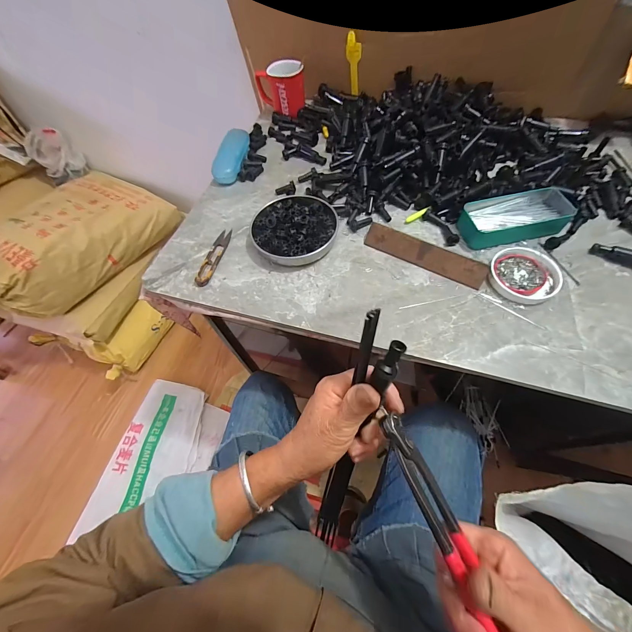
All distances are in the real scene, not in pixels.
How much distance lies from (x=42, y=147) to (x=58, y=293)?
60.6 centimetres

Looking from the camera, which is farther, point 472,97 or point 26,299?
point 26,299

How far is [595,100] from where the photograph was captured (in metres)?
0.585

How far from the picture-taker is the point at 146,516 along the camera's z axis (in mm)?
261

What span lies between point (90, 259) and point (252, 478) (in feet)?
3.480

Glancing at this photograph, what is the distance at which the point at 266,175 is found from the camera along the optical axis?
0.591 m

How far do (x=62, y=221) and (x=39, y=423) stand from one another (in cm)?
88.2

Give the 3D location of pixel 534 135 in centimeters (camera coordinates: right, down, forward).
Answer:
(40.8, -33.7, 54.7)

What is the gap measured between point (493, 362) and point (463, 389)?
810 millimetres

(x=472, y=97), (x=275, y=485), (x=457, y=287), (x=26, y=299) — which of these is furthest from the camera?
(x=26, y=299)

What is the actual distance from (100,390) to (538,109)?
170.7 cm

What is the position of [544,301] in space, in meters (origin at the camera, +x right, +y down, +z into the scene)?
(0.311, -0.020, 0.399)

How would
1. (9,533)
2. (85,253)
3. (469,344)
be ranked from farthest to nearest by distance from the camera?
(9,533) > (85,253) > (469,344)

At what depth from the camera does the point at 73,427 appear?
1.187 meters

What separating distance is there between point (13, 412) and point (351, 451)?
1710mm

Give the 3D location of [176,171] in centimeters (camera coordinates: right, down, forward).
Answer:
(-77.3, -80.3, 162.6)

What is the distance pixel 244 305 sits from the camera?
1.426 feet

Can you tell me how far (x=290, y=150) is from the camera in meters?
0.605

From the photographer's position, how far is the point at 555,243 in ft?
1.450

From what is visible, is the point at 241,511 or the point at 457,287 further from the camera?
the point at 457,287

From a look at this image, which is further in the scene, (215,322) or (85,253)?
(85,253)

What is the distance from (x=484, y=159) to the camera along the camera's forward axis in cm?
55.3

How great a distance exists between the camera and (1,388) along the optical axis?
4.232ft
